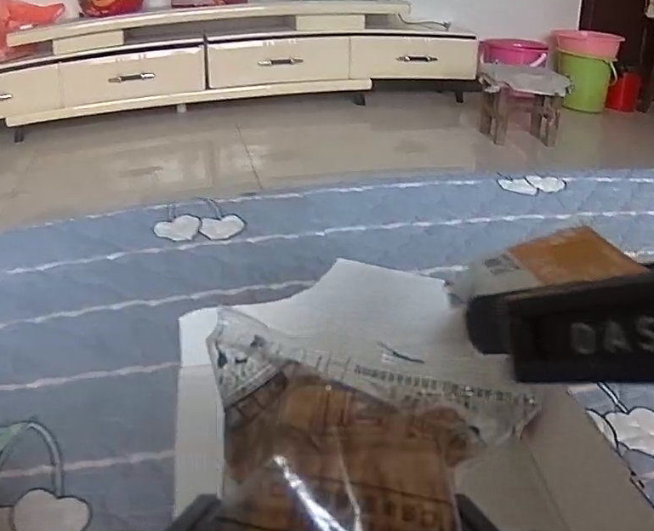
Q1. Is the white open cardboard box at (543,497) or the spot at pixel (329,6) the nearer one? Format: JSON
A1. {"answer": "white open cardboard box at (543,497)"}

Q2. Is the spot at pixel (441,268) less than 0.3 m from the camera? Format: JSON
A2. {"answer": false}

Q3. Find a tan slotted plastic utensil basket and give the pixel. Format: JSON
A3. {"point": null}

